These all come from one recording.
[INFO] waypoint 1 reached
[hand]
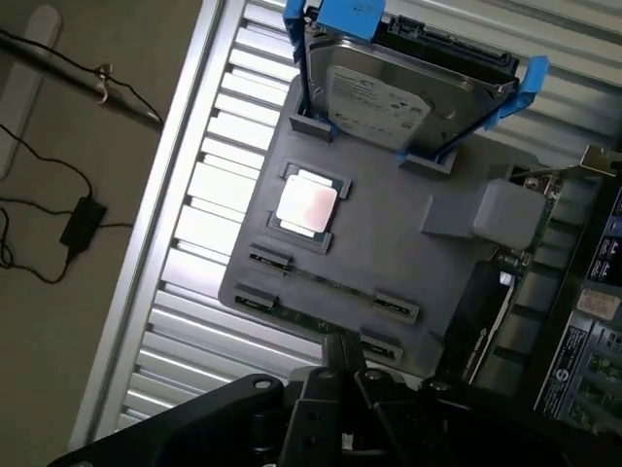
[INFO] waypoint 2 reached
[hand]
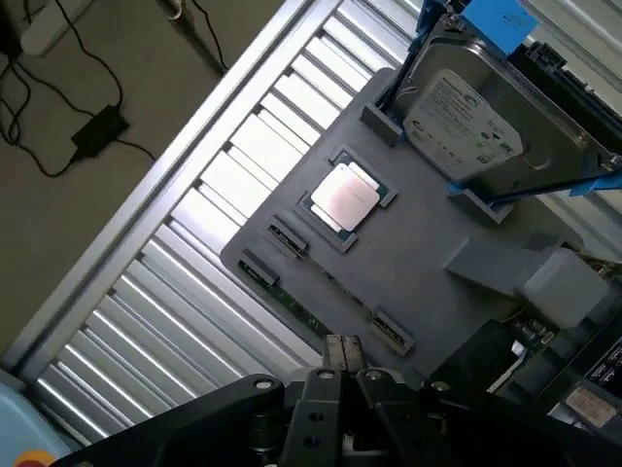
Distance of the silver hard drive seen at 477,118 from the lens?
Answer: Approximately 0.198 m.
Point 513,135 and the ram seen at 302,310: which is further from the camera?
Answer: The ram seen at 302,310 is the more distant one.
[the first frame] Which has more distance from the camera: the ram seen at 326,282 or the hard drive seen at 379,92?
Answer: The ram is the more distant one.
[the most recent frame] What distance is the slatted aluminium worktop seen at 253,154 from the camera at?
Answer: Close to 0.317 m.
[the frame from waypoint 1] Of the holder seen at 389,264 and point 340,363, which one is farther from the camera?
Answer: Probably the holder seen at 389,264.
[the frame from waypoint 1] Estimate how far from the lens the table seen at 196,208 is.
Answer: Somewhere near 0.338 m.
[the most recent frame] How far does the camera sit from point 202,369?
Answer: I'd estimate 0.328 m.
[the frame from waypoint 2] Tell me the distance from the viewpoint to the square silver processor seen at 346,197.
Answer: 0.294 m.
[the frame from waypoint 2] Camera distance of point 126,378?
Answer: It's 0.330 m away.
